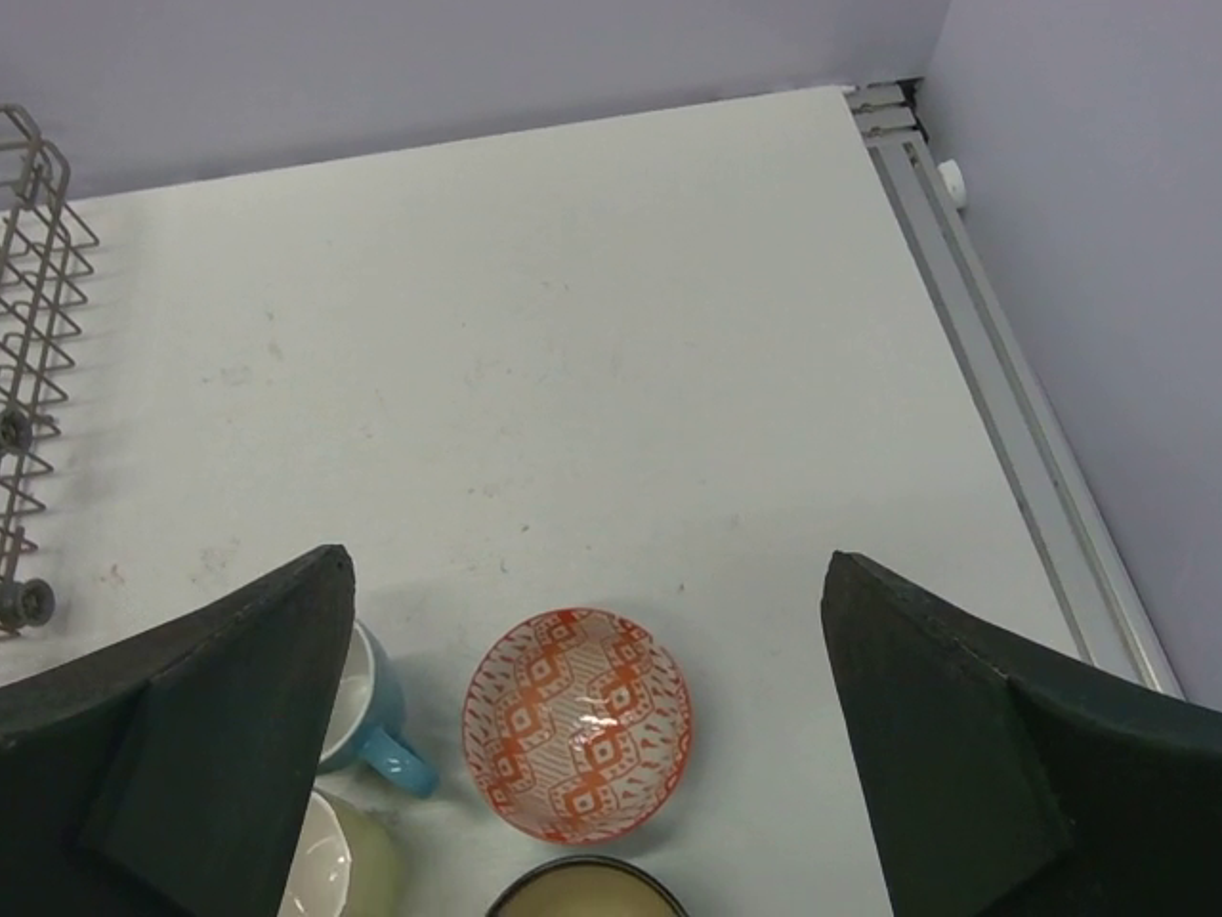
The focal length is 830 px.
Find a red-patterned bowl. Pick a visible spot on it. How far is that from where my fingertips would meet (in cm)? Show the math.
Where the fingertips would meet: at (583, 559), depth: about 14.9 cm
Red-patterned bowl: at (575, 715), depth: about 46.8 cm
Forward = object depth - fingertip depth = 46.8 - 14.9 = 31.9 cm
Right of the fingertips: about -1.1 cm
Down from the fingertips: about 12.7 cm
Distance = sqrt(forward^2 + right^2 + down^2) = sqrt(31.9^2 + (-1.1)^2 + 12.7^2) = 34.4 cm
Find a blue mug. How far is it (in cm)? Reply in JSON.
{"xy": [367, 707], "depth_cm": 38.2}
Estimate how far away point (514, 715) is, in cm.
45.9
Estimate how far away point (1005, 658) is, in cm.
9.1
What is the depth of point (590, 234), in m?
0.64
